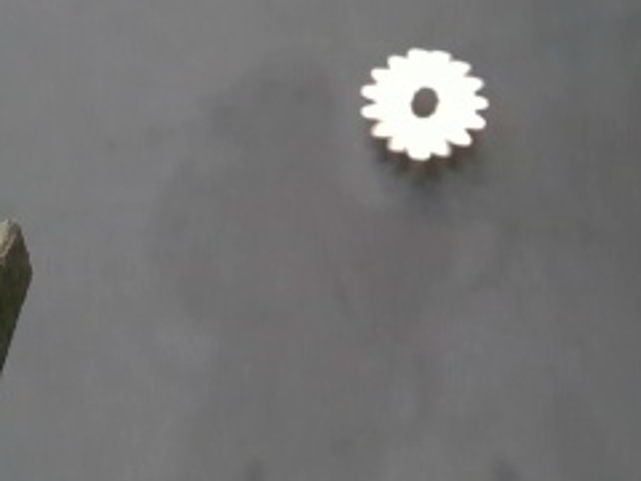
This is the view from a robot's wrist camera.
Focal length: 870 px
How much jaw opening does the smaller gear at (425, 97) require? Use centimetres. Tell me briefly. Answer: The span of the smaller gear at (425, 97) from edge to edge is 5.0 cm.
